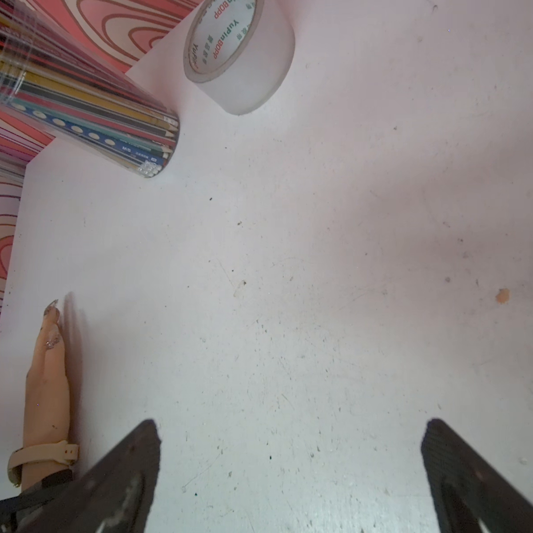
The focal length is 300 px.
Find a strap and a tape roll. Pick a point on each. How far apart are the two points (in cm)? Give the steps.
Strap: at (60, 452), depth ≈ 31.6 cm
Tape roll: at (226, 30), depth ≈ 29.2 cm
Difference across the image ≈ 43.9 cm
Depth difference = 31.6 − 29.2 = 2.4 cm
Distance = √(difference across the image² + depth difference²) = √(43.9² + 2.4²) = 44.0 cm
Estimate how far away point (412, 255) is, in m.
0.186
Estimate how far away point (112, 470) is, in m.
0.070
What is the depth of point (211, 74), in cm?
25.3
